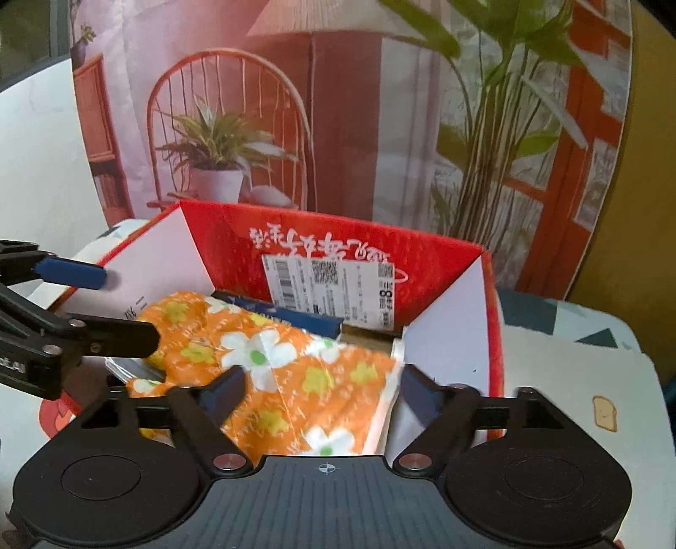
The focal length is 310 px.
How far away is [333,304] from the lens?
1.033ft

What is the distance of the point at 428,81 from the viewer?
0.365m

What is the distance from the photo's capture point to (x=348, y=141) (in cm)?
47.4

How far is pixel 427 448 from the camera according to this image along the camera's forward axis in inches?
2.38

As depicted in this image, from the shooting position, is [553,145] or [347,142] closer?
[553,145]

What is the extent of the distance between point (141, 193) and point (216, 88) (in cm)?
38.9

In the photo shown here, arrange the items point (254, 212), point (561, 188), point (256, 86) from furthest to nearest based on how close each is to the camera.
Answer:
point (256, 86), point (561, 188), point (254, 212)

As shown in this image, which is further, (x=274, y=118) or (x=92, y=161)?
(x=92, y=161)

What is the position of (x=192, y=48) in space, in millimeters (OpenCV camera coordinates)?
(-249, -472, 429)

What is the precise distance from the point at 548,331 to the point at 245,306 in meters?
0.377

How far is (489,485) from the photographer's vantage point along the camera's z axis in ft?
0.148

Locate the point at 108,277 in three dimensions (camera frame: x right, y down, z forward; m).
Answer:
(-0.191, -0.015, 0.235)

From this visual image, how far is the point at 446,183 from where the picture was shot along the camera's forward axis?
45.6cm

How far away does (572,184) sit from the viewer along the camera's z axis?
0.355 m

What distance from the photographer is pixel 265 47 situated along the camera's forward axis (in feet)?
1.322

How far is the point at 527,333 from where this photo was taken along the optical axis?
32.9 cm

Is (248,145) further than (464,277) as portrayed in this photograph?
Yes

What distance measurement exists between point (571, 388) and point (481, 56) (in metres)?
0.447

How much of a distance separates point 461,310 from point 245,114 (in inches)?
19.81

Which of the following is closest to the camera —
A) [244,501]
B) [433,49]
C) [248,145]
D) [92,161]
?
[244,501]

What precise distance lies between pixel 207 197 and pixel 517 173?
2.020ft

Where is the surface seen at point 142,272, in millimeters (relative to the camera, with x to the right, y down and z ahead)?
(-174, -21, 271)

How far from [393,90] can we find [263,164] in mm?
278
